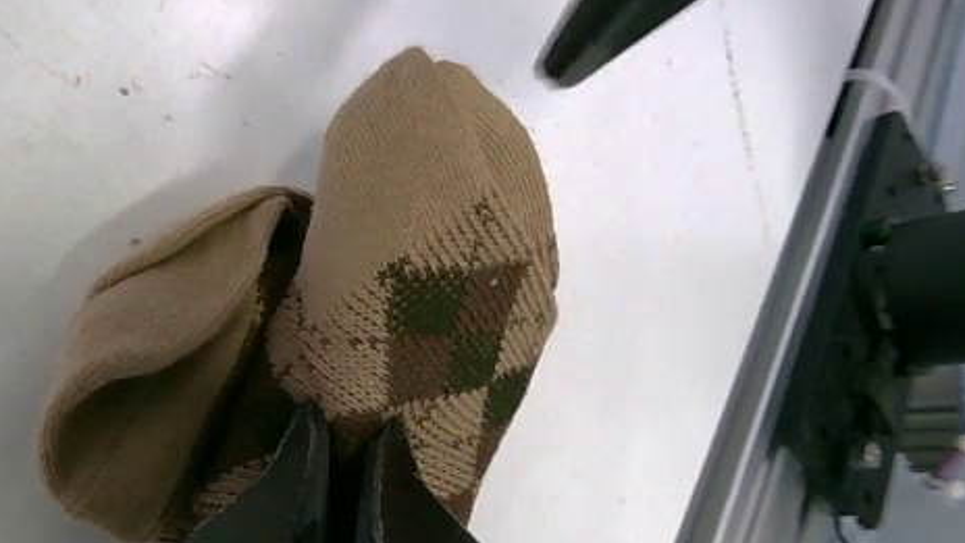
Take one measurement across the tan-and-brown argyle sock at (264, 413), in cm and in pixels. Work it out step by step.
Actual span ≈ 9.3 cm
Edge pixels: (110, 529), (547, 201)
Apparent span = √((547 − 110)² + (529 − 201)²) = 546 px
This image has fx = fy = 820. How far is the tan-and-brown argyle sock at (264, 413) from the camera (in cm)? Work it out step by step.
Distance = focal length × actual span / apparent span = 820 × 9.3 / 546 = 14.0 cm
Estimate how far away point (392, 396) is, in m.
0.138
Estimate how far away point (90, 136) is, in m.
0.161
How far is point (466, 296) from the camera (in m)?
0.138
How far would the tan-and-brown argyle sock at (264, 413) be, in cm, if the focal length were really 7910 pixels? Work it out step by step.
Distance = focal length × actual span / apparent span = 7910 × 9.3 / 546 = 134.7 cm
